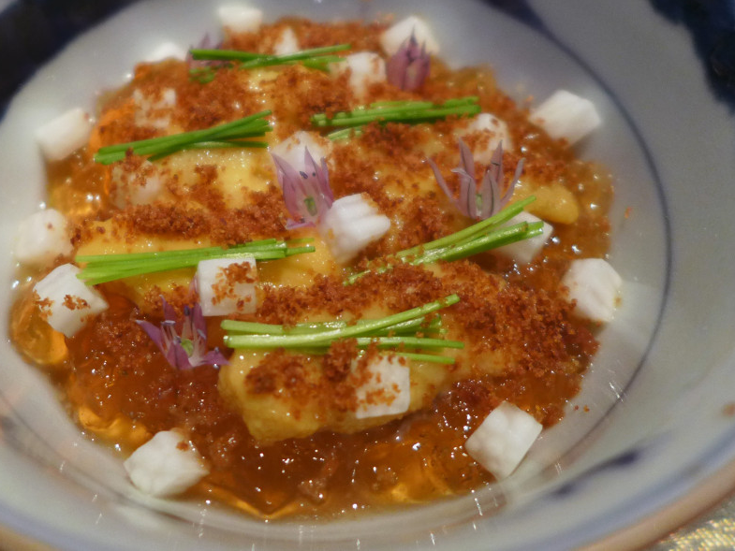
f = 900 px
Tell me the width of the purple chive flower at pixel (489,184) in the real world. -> about 1.1 cm
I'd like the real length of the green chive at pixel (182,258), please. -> about 3.0 cm
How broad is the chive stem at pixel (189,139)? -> about 0.2 cm
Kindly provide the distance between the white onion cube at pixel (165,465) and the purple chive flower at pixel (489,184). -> about 5.5 cm
